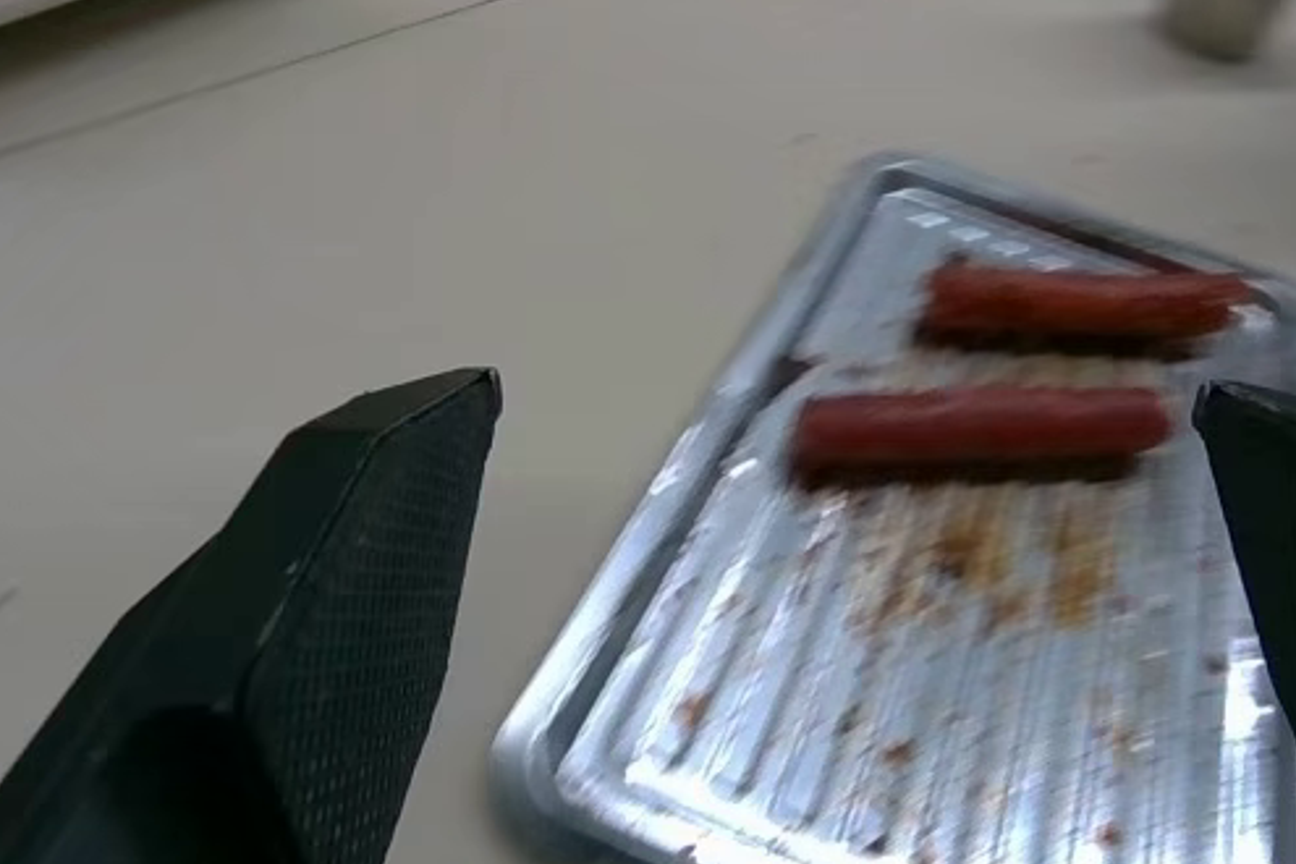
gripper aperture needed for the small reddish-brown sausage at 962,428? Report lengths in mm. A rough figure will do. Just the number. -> 18
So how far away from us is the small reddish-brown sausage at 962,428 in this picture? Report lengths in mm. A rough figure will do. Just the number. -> 237
